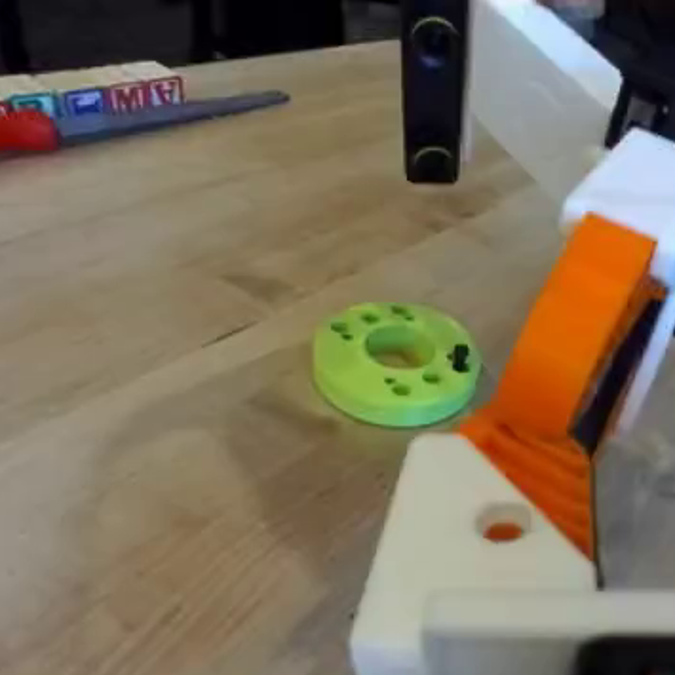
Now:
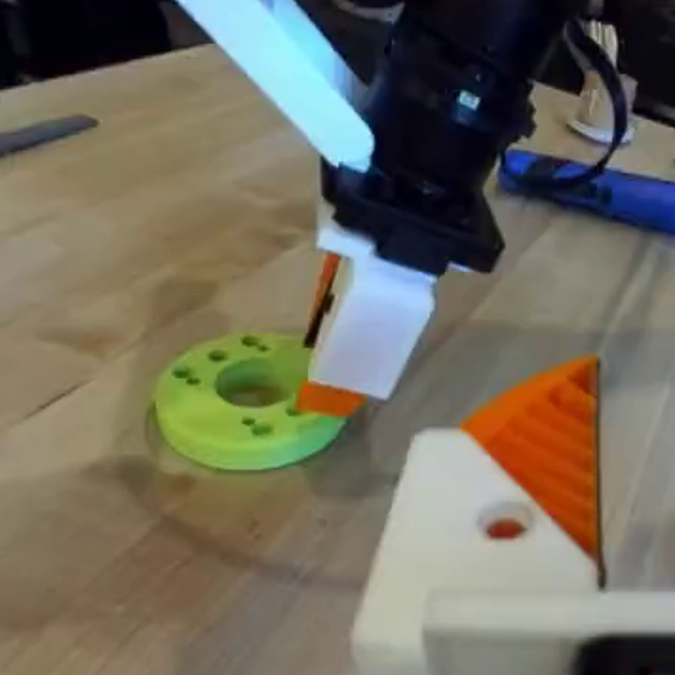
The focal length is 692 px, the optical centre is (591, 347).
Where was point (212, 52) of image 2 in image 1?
[392, 47]
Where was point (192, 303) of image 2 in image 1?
[351, 268]
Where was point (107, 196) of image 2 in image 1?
[290, 164]
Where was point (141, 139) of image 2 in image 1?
[323, 118]
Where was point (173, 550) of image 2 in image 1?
[312, 483]
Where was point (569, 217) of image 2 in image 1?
out of view
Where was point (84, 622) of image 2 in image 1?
[233, 530]
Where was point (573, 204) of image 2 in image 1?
out of view
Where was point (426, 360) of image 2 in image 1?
hidden
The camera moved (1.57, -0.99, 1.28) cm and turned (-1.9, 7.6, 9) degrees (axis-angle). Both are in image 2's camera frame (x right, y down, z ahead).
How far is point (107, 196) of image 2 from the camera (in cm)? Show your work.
Same point in image 1: (290, 164)
Lens distortion: small
Corrected for the turn = (290, 164) rotated by (1.9, -7.6, -9) degrees = (141, 186)
Disparity in x = 141 - 107 = 34 px
Pixels from centre = 141 - 591 = -450 px
Depth = (focal length * move right - pixels from centre * move ahead) / disparity = (692 * 1.57 - (-450) * 1.28) / 34 = (1086.44 - (-576)) / 34 = 1662.44 / 34 = 48.9 cm
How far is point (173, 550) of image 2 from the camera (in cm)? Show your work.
Same point in image 1: (312, 483)
Lens distortion: small
Corrected for the turn = (312, 483) rotated by (1.9, -7.6, -9) degrees = (227, 519)
Disparity in x = 227 - 173 = 54 px
Pixels from centre = 227 - 591 = -364 px
Depth = (focal length * move right - pixels from centre * move ahead) / disparity = (692 * 1.57 - (-364) * 1.28) / 54 = (1086.44 - (-465.92)) / 54 = 1552.36 / 54 = 28.7 cm
